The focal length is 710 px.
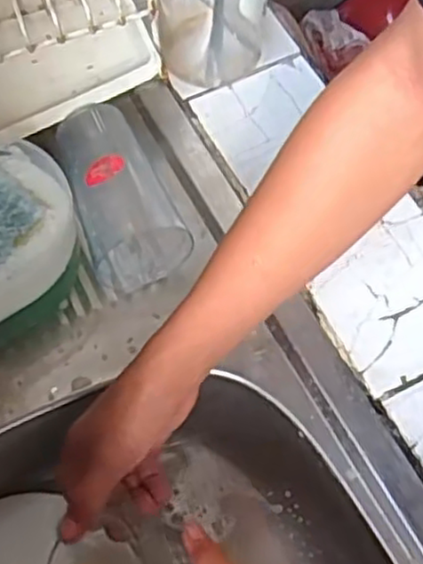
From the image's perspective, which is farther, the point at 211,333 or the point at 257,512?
the point at 257,512

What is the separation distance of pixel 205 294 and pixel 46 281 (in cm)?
13.7

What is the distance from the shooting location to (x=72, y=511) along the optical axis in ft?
1.467

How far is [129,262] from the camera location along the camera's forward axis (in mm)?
552

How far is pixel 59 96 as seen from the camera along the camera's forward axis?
1.992 ft

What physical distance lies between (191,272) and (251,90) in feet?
0.604

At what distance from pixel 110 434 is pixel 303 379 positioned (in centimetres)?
15.5

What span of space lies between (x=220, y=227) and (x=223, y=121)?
0.348 feet

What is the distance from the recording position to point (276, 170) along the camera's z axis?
418 millimetres

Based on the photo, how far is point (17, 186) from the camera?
53.5cm

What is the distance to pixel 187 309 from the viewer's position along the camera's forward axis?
1.448 ft

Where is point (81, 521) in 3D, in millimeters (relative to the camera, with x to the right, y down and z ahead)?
(-82, 150, 443)

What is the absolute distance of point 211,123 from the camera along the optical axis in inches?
24.11

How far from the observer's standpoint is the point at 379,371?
52.1 centimetres

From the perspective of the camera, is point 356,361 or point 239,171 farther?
point 239,171

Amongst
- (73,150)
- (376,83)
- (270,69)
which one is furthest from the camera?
(270,69)

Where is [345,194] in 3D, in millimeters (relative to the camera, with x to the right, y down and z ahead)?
(76, -50, 409)

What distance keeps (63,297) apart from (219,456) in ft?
0.623

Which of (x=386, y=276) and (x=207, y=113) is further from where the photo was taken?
(x=207, y=113)

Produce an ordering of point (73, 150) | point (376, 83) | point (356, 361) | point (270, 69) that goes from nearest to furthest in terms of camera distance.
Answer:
point (376, 83), point (356, 361), point (73, 150), point (270, 69)

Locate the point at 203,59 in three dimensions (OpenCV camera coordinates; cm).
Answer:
(-0.8, -19.4, 61.8)

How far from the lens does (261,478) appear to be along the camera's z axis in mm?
590

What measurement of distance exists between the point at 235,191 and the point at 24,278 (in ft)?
0.613
